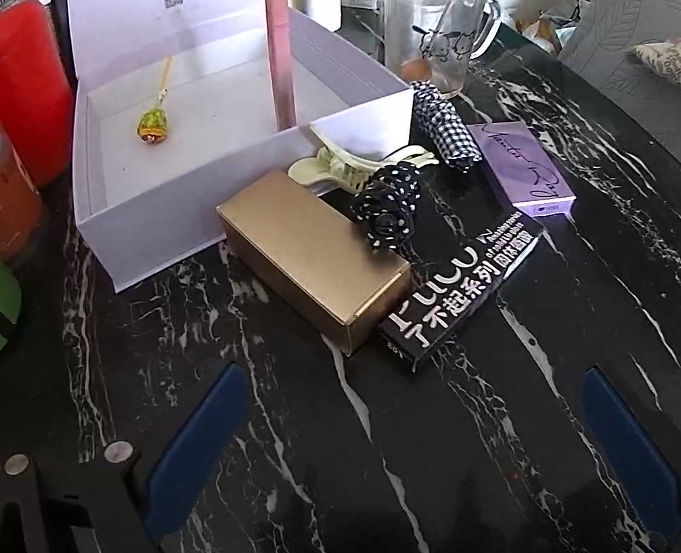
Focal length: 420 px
(1) Say the depth of the surface at [350, 80]. Tell me briefly.
Solution: 30.8 centimetres, roughly.
(2) what's the gap in depth from the surface at [378, 438] to the surface at [122, 191]
Tell me briefly.
Solution: Something like 10.1 centimetres.
(3) Which one's nearer, the surface at [543, 277] or the surface at [137, 31]? Tell me briefly.
Solution: Should be the surface at [543, 277].
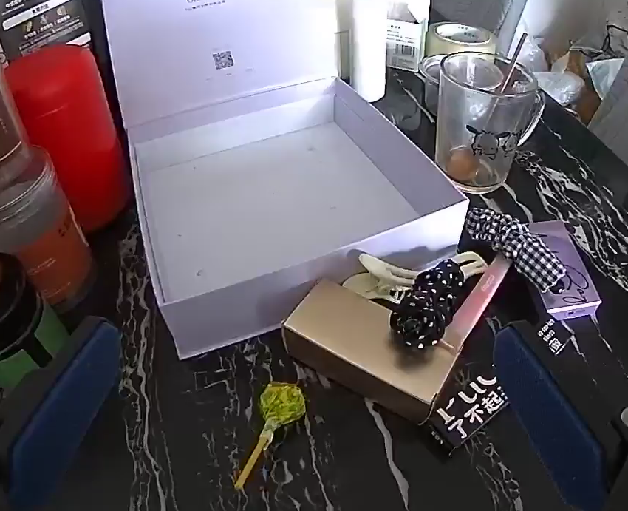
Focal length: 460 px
(4) Say the depth of the surface at [620, 293]. Tell me briefly.
Solution: 31.1 centimetres, roughly.
(5) what's the gap in depth from the surface at [558, 247] to the surface at [241, 200]
Tell me briefly.
Solution: Something like 7.1 centimetres.
(6) Which one's nearer, the surface at [246, 385] or the surface at [255, 242]? Tell me briefly.
Solution: Should be the surface at [246, 385].
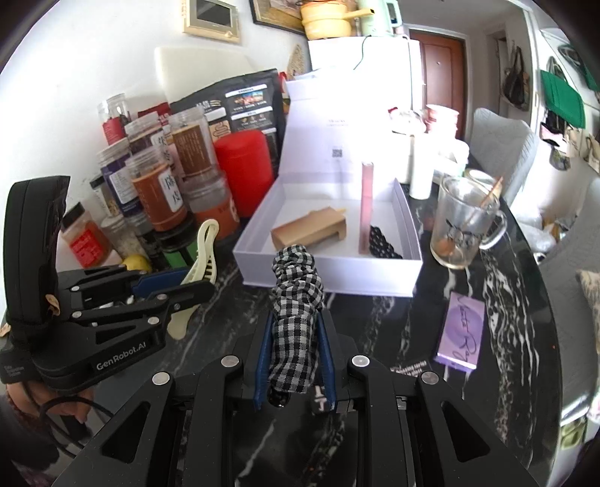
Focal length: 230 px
(7) Say the depth of the surface at [149, 177]. Tell me briefly.
Solution: 24.3 centimetres, roughly.
(8) what's the gap in depth from the surface at [363, 205] to the surface at [365, 98]
Tell me briefly.
Solution: Something like 15.3 centimetres.
(9) Which one's nearer, the surface at [227, 389] or the surface at [397, 163]? Tell me briefly.
Solution: Should be the surface at [227, 389].
